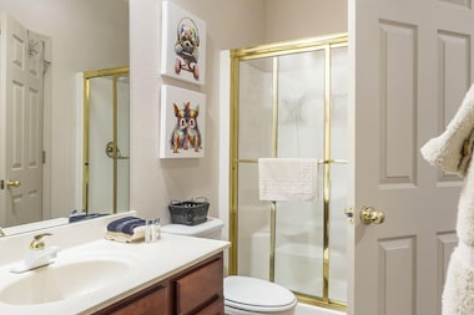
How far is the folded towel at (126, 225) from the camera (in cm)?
161.0
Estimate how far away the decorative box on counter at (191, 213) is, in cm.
209.4
